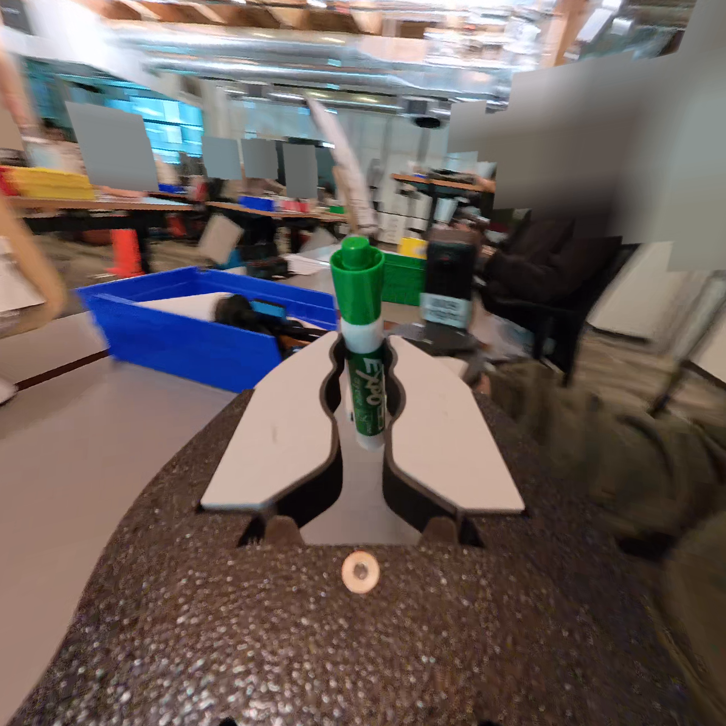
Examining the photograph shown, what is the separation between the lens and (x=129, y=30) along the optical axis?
16.050ft

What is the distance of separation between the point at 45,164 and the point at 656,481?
275.5 centimetres

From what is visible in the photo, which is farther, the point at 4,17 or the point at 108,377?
the point at 4,17

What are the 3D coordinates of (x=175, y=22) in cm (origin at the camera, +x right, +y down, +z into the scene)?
(-293.3, -532.5, 475.8)

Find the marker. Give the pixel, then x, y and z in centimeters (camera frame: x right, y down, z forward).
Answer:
(359,314), at (-0.1, -1.8, 11.1)

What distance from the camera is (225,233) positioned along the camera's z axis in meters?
3.214

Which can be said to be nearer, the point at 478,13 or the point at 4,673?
the point at 4,673

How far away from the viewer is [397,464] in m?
0.071

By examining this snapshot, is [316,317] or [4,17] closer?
[316,317]

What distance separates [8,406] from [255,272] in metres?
0.553

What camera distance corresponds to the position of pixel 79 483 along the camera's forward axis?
0.878 ft

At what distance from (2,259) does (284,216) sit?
3148 millimetres

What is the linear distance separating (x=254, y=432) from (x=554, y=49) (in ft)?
14.513

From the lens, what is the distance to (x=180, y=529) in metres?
0.058

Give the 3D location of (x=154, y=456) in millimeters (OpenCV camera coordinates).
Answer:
(-208, 93, 304)

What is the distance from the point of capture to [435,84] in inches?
192.28

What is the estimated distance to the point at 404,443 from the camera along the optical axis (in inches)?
3.01

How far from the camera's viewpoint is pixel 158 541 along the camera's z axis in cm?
5.7
